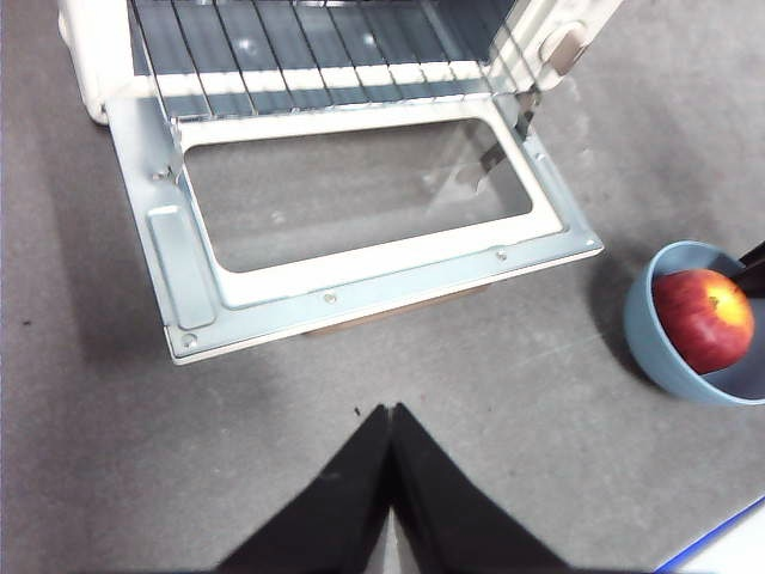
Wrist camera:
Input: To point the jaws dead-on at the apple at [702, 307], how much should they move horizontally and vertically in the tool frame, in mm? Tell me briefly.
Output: Shift 210 mm to the right and 72 mm down.
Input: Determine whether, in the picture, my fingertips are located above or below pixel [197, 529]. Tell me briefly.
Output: In the picture, the fingertips are above pixel [197, 529].
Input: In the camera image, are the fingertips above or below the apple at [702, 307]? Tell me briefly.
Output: In the camera image, the fingertips are below the apple at [702, 307].
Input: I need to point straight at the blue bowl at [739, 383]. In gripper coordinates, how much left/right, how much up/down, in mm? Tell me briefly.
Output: Go 245 mm to the right and 127 mm down.
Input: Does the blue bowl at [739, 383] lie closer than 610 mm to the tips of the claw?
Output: yep
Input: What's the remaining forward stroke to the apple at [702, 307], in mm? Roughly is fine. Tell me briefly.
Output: Still 237 mm.
